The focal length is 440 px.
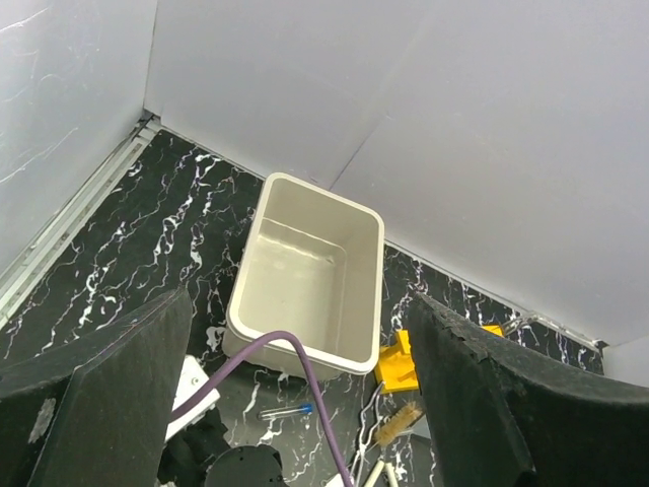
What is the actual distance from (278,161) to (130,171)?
0.28 m

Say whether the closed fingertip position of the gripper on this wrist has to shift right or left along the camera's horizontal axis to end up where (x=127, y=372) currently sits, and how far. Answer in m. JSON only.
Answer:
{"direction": "left", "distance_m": 0.035}

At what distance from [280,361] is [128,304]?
24.0cm

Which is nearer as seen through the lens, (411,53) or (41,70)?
(41,70)

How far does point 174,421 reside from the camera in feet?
1.09

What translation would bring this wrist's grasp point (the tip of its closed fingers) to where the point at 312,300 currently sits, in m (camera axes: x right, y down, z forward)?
(-0.012, 0.081, 0.621)

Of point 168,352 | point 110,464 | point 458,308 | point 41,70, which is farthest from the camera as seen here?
point 458,308

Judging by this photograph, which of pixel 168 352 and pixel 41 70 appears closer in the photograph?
pixel 168 352

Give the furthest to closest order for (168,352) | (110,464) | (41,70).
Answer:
(41,70)
(168,352)
(110,464)

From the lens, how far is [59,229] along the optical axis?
0.65 m

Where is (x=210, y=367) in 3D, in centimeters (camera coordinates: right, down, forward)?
(-16.9, 18.3, 63.8)

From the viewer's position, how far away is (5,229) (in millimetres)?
559

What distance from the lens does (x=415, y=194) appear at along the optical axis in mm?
869

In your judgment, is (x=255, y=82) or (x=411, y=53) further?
(x=255, y=82)

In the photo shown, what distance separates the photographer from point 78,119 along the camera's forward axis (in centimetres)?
61.5

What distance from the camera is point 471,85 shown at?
27.40 inches

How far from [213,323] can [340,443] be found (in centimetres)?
26.7

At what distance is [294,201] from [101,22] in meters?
0.38

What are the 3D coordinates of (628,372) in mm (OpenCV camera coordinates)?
(704, 300, 1038)

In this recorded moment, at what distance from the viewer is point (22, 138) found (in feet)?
1.66

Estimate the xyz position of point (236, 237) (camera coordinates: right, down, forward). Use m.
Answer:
(-0.158, -0.010, 0.780)

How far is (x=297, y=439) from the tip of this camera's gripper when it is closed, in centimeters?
55.8

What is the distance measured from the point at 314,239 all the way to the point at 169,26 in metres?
0.44

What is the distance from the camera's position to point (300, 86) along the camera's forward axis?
0.75 m

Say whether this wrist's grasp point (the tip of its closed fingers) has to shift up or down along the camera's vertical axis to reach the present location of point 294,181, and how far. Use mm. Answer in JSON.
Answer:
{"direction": "up", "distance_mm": 121}

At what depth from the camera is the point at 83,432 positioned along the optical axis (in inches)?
3.01

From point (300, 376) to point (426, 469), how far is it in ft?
0.83
